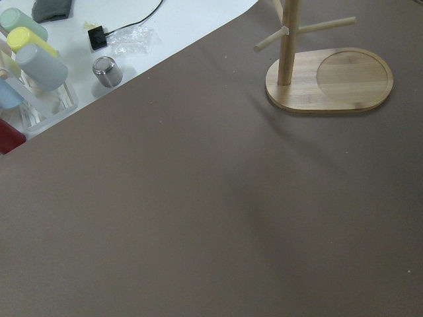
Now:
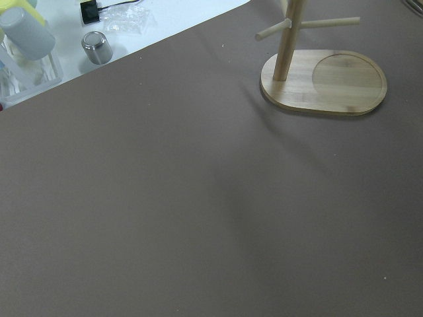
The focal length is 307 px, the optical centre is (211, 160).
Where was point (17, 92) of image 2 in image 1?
[38, 122]
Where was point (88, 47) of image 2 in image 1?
[99, 73]
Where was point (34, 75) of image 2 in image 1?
[51, 104]
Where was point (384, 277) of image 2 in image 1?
[409, 271]
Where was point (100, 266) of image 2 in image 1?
[129, 281]
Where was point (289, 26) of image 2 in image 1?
[287, 33]
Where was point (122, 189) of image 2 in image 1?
[143, 206]
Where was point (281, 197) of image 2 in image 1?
[296, 199]
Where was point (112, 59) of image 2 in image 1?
[122, 81]
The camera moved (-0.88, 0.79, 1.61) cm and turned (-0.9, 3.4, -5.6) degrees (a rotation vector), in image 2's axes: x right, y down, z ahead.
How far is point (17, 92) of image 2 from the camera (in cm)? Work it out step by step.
Match in image 1: (38, 122)
Lens distortion: small
Without the rotation = (38, 122) rotated by (0.9, -3.4, 5.6) degrees = (18, 97)
Shift in y = 97 − 92 = 5 px, too small to triangulate
Depth by eye ≈ 69.3 cm
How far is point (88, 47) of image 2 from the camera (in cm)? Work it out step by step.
Match in image 1: (99, 73)
Lens distortion: small
Without the rotation = (99, 73) rotated by (0.9, -3.4, 5.6) degrees = (87, 54)
Shift in y = 54 − 47 = 7 px, too small to triangulate
Depth by eye ≈ 68.4 cm
